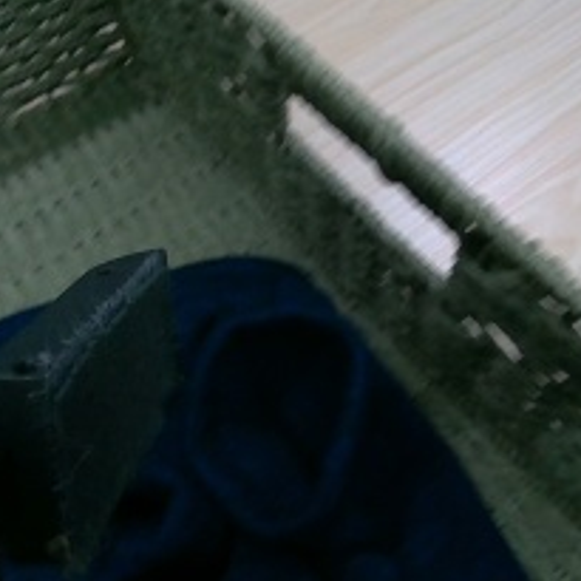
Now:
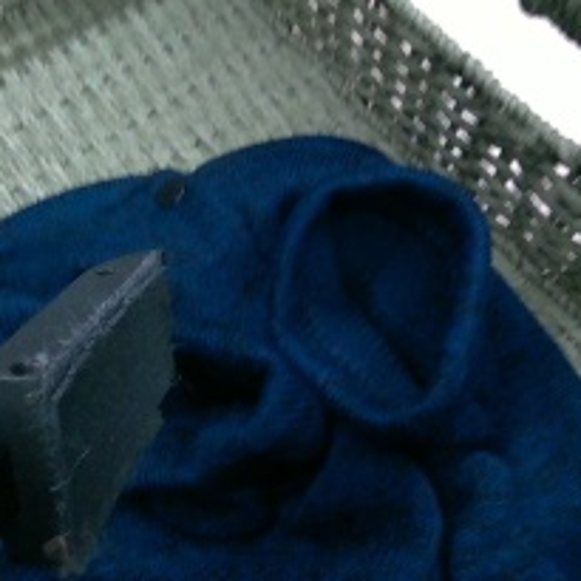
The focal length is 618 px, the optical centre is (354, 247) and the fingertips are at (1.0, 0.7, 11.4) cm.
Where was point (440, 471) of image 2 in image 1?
[330, 573]
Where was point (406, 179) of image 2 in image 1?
[299, 317]
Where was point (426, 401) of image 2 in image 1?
[307, 514]
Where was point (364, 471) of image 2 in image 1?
[260, 576]
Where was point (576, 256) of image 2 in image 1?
[461, 367]
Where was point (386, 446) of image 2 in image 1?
[279, 553]
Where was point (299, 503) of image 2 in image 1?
out of view
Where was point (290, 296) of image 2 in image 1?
[202, 415]
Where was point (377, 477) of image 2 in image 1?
out of view
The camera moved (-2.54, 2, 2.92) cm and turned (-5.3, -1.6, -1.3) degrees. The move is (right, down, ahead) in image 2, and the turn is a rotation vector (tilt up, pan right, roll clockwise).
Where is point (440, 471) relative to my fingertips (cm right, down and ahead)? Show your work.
In image 1: (330, 573)
Lens distortion: small
Without the rotation = (330, 573) rotated by (5.3, 1.6, 1.3) degrees = (341, 503)
Shift in x = 341 - 440 = -99 px
Pixels from centre = 341 - 354 = -13 px
Depth = (focal length · move right - pixels from centre · move ahead) / shift = (618 · (-2.54) - (-13) · 2.92) / (-99) = (-1569.72 - (-37.96)) / (-99) = -1531.76 / (-99) = 15.5 cm
Right of the camera = (x - centre x) · depth / focal length = (440 - 354) · 15.5 / 618 = 2.2 cm
Down from the camera = (y - centre y) · depth / focal length = (471 - 247) · 15.5 / 618 = 5.6 cm
Offset = (right, down, depth) - fingertips = (2.2, 5.6, 15.5) - (1.0, 0.7, 11.4) = (1.2, 4.9, 4.1) cm
Between the fingers? no
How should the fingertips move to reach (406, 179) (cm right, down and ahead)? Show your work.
In image 1: (299, 317)
Lens distortion: small
Without the rotation = (299, 317) rotated by (5.3, 1.6, 1.3) degrees = (316, 258)
Shift in x = 316 - 406 = -90 px
Pixels from centre = 316 - 354 = -38 px
Depth = (focal length · move right - pixels from centre · move ahead) / shift = (618 · (-2.54) - (-38) · 2.92) / (-90) = (-1569.72 - (-110.96)) / (-90) = -1458.76 / (-90) = 16.2 cm
Right of the camera = (x - centre x) · depth / focal length = (406 - 354) · 16.2 / 618 = 1.4 cm
Down from the camera = (y - centre y) · depth / focal length = (179 - 247) · 16.2 / 618 = -1.8 cm
Offset = (right, down, depth) - fingertips = (1.4, -1.8, 16.2) - (1.0, 0.7, 11.4) = (0.4, -2.5, 4.8) cm
Between the fingers? no
